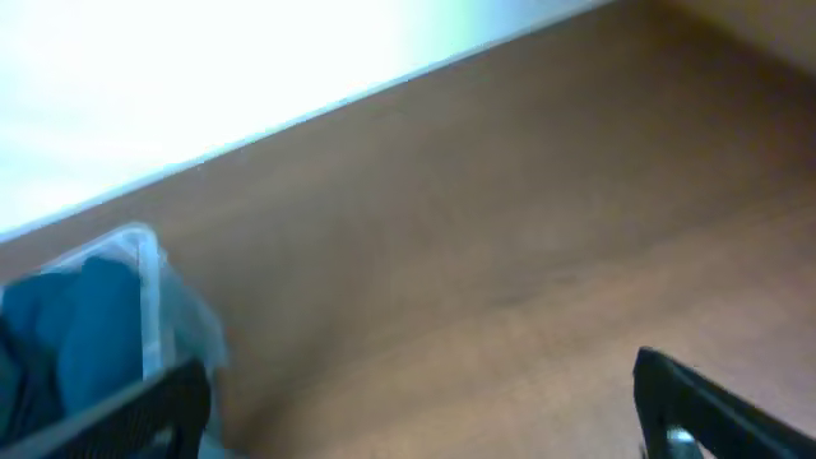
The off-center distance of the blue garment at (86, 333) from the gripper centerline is 0.218 meters to the left.
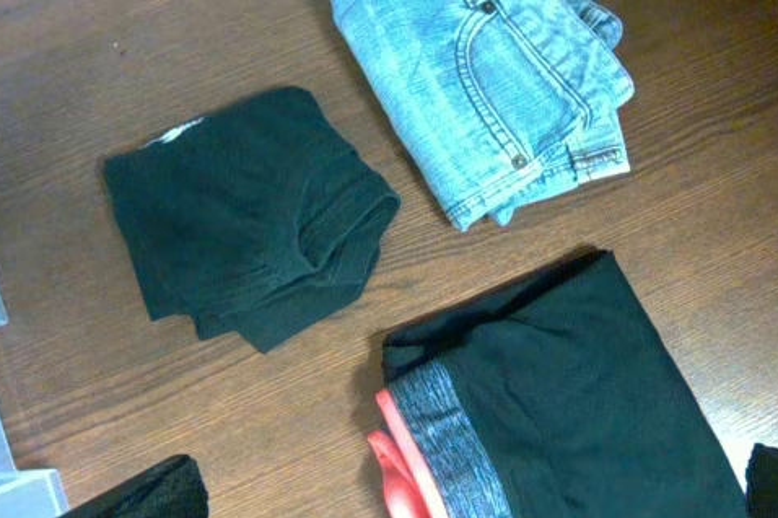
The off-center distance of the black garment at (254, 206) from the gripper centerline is 0.129 meters to the left.
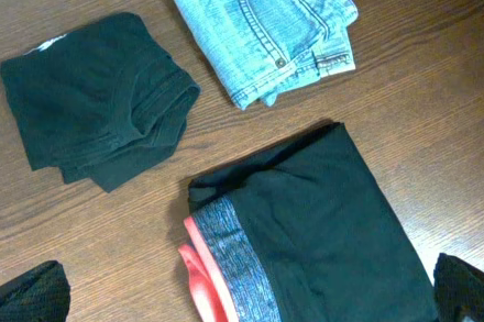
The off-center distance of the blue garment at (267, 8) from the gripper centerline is 0.029 meters to the right.
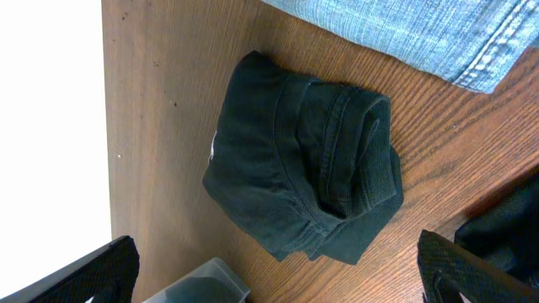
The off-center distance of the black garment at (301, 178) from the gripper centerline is 0.023 meters to the right.
